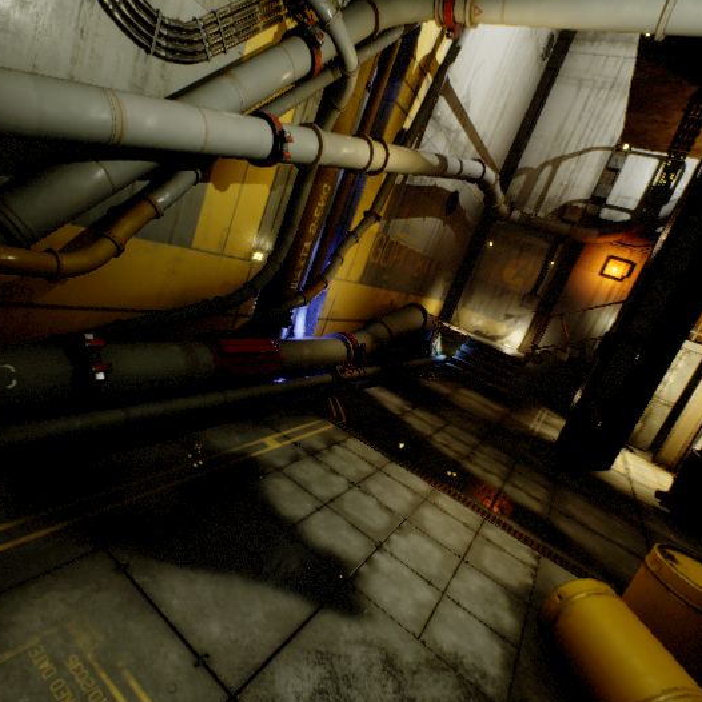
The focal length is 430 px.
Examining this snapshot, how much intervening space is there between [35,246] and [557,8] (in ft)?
24.1

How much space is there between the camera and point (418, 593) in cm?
422

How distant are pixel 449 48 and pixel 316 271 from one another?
5752 mm

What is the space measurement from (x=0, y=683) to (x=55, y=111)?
154 inches

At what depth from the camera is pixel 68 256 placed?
4.02m

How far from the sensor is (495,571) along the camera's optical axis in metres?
5.04

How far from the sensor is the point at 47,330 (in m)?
5.11

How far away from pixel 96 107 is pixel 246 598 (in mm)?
4290

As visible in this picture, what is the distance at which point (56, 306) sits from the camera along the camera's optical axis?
508 cm

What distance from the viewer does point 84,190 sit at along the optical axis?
412 centimetres

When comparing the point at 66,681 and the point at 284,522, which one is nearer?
the point at 66,681

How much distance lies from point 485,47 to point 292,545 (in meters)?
13.2

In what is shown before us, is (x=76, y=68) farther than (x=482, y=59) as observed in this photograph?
No

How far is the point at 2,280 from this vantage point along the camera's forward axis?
447cm

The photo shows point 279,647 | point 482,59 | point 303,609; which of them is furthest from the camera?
point 482,59

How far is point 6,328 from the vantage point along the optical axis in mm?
4710

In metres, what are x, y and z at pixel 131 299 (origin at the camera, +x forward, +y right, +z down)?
(5.91, -3.16, -0.74)

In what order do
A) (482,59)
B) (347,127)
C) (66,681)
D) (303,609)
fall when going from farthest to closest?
1. (482,59)
2. (347,127)
3. (303,609)
4. (66,681)

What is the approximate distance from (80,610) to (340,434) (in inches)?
176

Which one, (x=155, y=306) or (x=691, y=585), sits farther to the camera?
(x=155, y=306)

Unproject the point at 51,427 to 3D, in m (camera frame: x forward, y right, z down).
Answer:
(3.93, -2.89, 0.73)

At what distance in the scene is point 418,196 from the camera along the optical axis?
39.8 ft

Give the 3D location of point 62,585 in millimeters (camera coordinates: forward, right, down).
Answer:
(2892, -2032, 1639)
